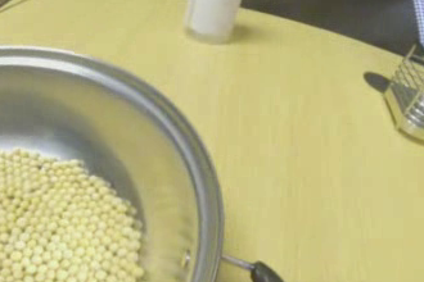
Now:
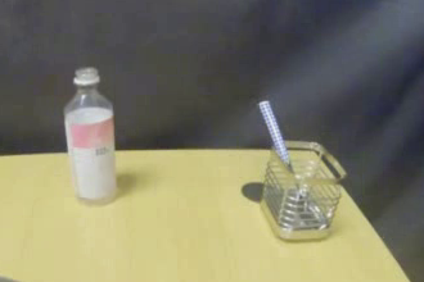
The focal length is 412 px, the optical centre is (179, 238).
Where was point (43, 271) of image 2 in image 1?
hidden
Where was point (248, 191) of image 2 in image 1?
[371, 79]
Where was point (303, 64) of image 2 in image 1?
out of view
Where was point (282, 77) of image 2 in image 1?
out of view
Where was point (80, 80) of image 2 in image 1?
out of view
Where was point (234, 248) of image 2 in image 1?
[350, 125]
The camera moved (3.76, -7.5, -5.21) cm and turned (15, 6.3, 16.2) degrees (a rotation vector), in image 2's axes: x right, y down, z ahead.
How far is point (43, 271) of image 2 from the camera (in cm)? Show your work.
Match in image 1: hidden, so can't triangulate
Depth: about 43.3 cm
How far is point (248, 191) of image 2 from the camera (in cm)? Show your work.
Match in image 1: (371, 79)
Lens distortion: too large to triangulate
Depth: about 57.3 cm
